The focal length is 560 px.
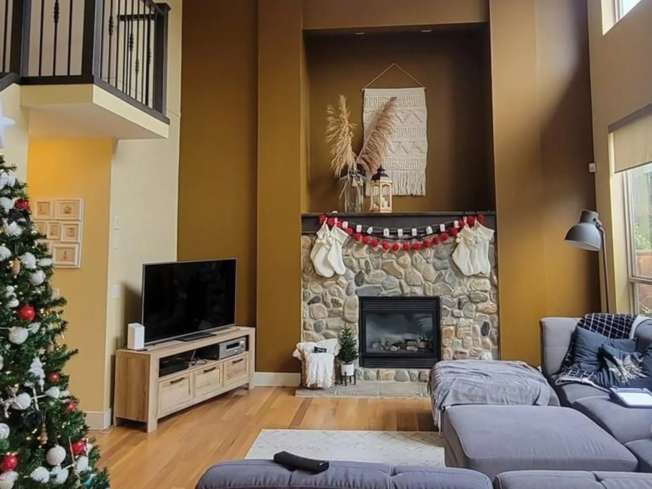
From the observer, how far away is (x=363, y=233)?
5.52 m

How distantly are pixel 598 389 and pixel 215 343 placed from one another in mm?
2925

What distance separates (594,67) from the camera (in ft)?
16.5

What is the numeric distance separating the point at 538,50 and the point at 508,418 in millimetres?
3863

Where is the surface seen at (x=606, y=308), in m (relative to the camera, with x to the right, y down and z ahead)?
(2.56, 0.55, 5.07)

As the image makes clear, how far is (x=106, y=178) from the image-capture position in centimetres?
421

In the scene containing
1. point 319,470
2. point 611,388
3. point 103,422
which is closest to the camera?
point 319,470

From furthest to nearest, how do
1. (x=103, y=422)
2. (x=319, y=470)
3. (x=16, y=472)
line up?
(x=103, y=422), (x=16, y=472), (x=319, y=470)

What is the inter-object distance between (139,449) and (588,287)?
4075 mm

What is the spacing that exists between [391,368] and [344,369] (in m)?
0.50

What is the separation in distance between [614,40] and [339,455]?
4012 mm

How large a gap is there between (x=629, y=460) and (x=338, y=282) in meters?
3.32

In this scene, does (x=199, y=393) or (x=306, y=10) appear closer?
(x=199, y=393)

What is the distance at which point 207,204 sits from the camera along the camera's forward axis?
5607mm

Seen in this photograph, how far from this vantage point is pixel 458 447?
2733 mm

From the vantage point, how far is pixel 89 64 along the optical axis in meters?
3.31

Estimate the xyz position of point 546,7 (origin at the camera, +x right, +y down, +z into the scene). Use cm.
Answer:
(219, -236, 525)

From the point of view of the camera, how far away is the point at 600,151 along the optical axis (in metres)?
5.00

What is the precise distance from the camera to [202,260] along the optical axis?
205 inches

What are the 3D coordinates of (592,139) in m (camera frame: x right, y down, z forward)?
(2.55, -1.02, 5.17)

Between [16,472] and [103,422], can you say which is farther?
[103,422]

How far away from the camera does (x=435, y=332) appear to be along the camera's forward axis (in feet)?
18.1

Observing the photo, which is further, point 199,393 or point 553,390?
point 199,393
